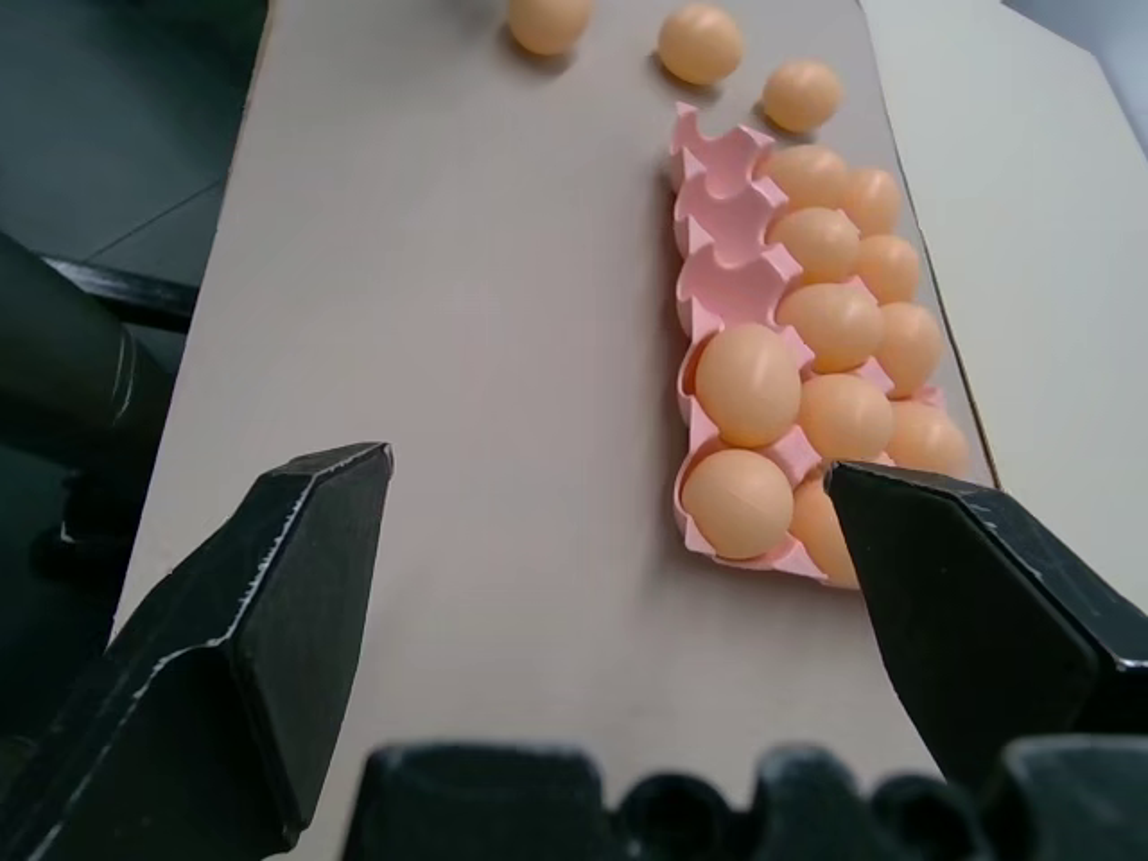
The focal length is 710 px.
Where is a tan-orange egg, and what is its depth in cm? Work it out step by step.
Location: (736, 494)
Edge pixels: (708, 458), (774, 545)
Apparent size = √((774 - 708)² + (545 - 458)²) = 109 px
True size ≈ 3.6 cm
Distance from the camera = focal length × true size / apparent size = 710 × 3.6 / 109 = 23.4 cm
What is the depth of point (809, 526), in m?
0.253
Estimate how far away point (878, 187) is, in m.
0.350
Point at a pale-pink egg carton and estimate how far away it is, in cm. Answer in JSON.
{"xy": [736, 278], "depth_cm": 30.2}
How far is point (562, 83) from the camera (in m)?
0.340
